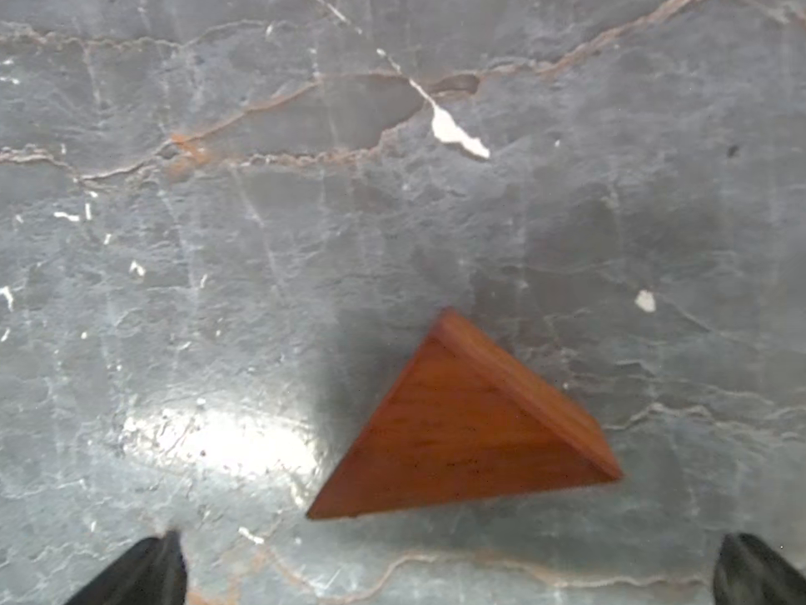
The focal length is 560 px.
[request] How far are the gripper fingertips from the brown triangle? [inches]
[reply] 0.8
